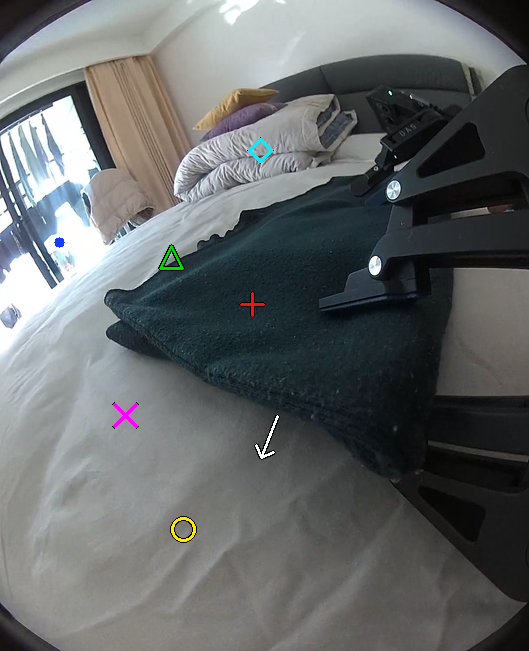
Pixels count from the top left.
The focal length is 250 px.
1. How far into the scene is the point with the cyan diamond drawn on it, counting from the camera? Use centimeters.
about 88.8 cm
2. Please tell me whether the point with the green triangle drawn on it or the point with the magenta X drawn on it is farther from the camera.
the point with the green triangle drawn on it
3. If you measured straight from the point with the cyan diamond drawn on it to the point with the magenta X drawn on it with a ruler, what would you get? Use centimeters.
about 112.9 cm
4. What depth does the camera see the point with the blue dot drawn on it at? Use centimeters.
about 209.6 cm
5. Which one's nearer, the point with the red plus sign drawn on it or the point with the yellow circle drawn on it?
the point with the yellow circle drawn on it
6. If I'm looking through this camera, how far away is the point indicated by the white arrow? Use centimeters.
about 10.7 cm
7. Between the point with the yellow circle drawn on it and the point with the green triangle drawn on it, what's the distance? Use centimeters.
about 42.0 cm
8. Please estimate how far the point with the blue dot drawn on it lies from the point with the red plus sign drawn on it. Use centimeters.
about 323.8 cm
